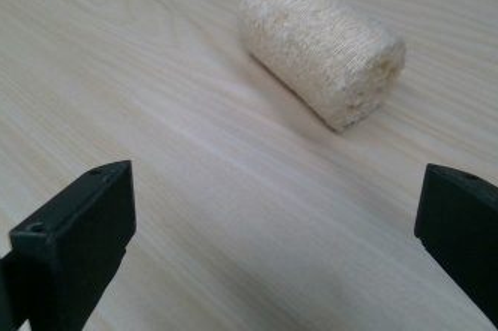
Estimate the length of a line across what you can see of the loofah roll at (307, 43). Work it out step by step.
Physical size ≈ 8.6 cm
Edges: (242, 0), (383, 94)
Size in pixels = sqrt((383 - 242)^2 + (94 - 0)^2) = 169 px
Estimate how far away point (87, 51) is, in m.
0.201
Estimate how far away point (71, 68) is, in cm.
19.4
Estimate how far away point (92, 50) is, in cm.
20.2
